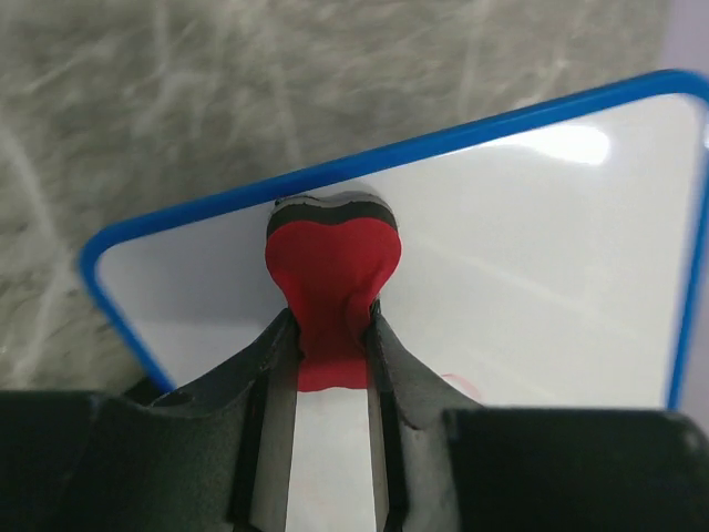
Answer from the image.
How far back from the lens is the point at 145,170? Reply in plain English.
The scene depth at the point at 145,170 is 6.7 inches.
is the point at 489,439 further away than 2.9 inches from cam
No.
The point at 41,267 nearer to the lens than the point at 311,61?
Yes.
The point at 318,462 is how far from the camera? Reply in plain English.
The point at 318,462 lies at roughly 8.3 inches from the camera.
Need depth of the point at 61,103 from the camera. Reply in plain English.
From the viewpoint of this photo, the point at 61,103 is 5.8 inches away.
